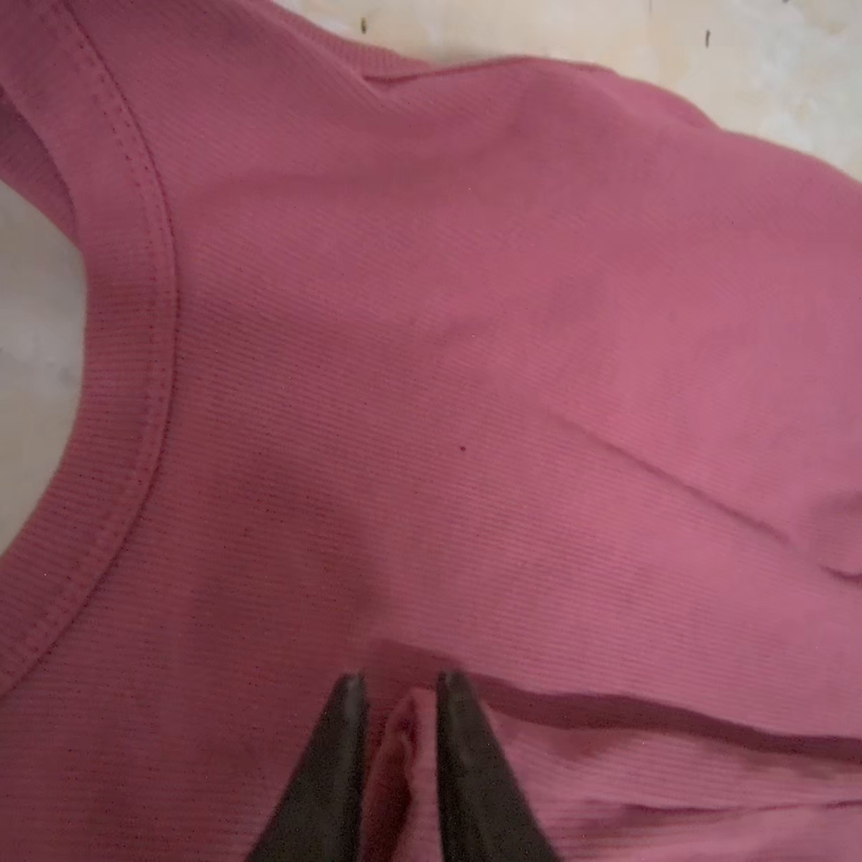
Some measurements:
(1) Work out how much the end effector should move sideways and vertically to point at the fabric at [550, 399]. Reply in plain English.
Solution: 4.2 cm right and 3.5 cm up in the tool frame.
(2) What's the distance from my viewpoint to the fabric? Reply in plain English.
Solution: Around 13.0 cm.
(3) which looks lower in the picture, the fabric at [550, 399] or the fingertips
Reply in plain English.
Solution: In the picture, the fingertips appear lower than the fabric at [550, 399].
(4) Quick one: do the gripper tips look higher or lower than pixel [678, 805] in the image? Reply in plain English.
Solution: The gripper tips are higher in the image.
